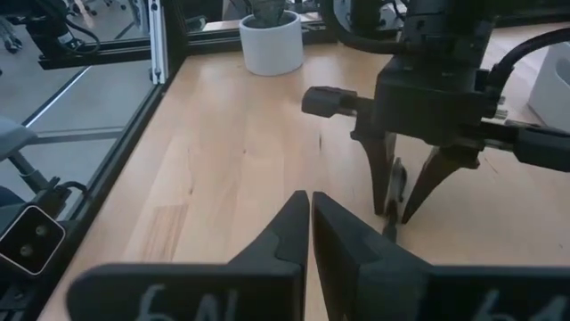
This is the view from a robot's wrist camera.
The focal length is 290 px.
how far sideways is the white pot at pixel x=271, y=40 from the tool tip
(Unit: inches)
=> left 1.2 inches
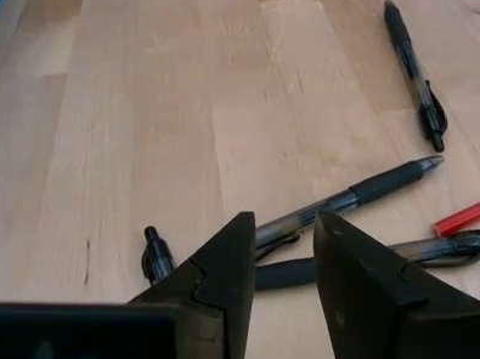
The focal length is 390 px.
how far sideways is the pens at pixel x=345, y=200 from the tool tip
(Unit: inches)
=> right 1.4 inches
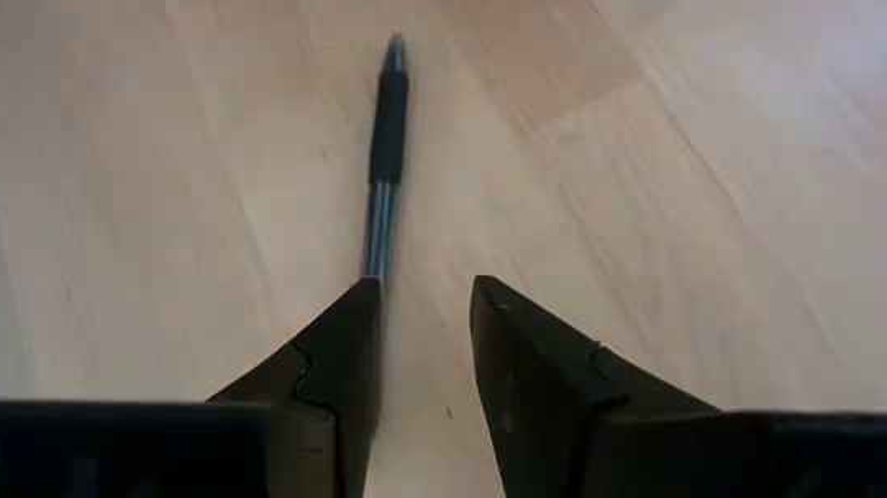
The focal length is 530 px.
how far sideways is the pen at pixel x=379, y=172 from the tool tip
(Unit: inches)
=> left 0.4 inches
